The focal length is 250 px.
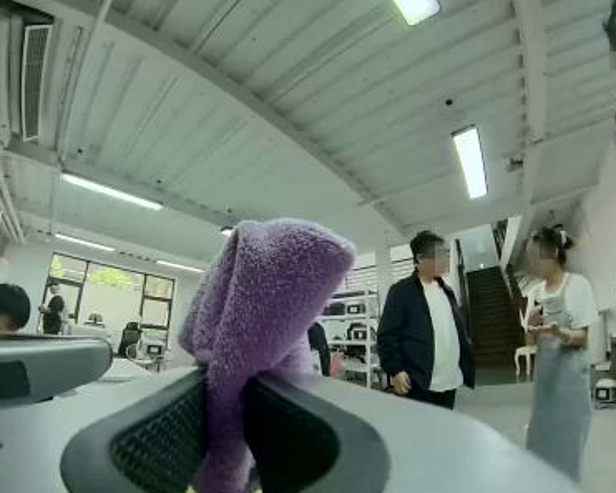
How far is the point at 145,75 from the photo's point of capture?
151.5cm

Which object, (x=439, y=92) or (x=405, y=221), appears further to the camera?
(x=405, y=221)

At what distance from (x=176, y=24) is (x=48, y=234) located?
4.878 metres

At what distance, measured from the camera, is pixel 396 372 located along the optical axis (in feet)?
4.782

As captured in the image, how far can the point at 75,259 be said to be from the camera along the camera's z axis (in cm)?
351.8

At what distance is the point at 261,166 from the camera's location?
2.943 m

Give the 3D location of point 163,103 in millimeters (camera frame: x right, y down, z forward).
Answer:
(-1249, -1345, 1830)

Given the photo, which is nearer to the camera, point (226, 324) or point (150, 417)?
point (150, 417)

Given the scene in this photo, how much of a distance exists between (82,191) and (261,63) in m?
3.181

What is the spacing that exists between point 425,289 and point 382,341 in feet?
1.406

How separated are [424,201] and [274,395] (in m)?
4.356

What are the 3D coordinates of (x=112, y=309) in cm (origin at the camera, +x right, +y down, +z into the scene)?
(-381.4, 134.1, 389.3)

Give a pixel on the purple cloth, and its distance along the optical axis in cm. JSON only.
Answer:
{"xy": [256, 336], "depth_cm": 9.0}

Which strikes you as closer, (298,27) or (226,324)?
(226,324)

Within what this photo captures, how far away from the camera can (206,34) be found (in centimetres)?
136.7

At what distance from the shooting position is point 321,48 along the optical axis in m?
1.659

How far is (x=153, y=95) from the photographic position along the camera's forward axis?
67.66 inches

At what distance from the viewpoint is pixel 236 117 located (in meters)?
2.171
